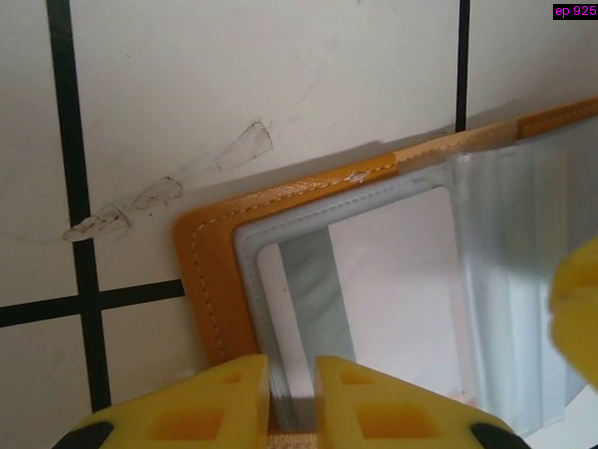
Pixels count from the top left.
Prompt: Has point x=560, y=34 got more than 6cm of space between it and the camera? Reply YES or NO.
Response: YES.

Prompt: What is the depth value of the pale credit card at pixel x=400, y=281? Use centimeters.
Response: 11.2cm.

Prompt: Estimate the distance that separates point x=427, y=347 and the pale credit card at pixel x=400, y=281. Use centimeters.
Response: 2.3cm.

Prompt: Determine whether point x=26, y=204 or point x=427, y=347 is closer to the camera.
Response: Point x=26, y=204.

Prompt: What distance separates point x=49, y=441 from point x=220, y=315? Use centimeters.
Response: 4.2cm.

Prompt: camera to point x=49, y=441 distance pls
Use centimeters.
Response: 8.8cm.

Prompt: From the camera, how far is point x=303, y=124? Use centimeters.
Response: 10.2cm.

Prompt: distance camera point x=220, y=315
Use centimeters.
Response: 9.7cm.

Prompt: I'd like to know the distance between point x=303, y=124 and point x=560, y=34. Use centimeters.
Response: 9.5cm.

